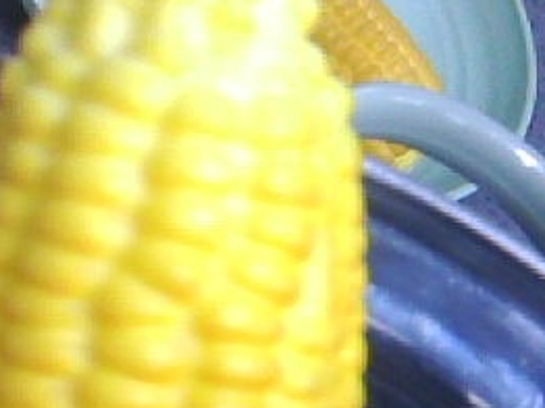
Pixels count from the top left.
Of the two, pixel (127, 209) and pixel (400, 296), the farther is pixel (400, 296).
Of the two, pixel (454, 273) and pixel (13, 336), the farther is pixel (454, 273).
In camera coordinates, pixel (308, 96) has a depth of 9.6 centimetres.
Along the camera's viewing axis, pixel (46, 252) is 8.9 centimetres out.
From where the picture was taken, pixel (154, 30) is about 9.2 centimetres away.
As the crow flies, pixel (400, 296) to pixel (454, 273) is 0.8 centimetres.
